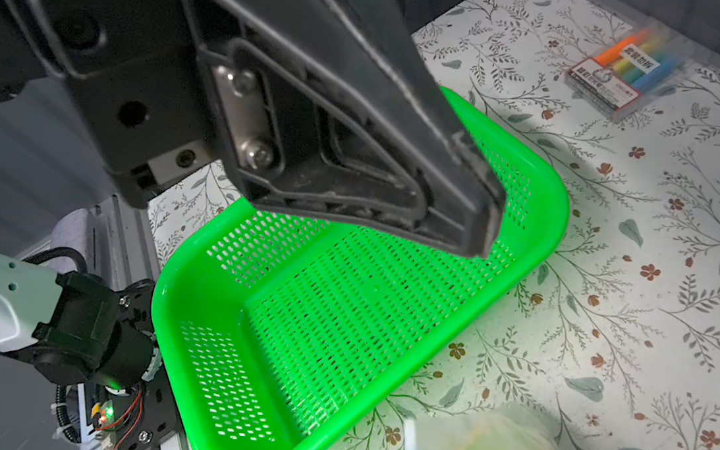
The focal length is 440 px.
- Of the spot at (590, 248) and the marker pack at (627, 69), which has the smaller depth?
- The spot at (590, 248).
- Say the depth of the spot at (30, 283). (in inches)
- About 17 inches.
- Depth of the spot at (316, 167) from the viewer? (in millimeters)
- About 130 millimeters.
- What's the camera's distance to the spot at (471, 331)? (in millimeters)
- About 433 millimeters.
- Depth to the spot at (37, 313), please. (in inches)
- About 17 inches.
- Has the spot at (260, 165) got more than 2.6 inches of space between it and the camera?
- Yes.
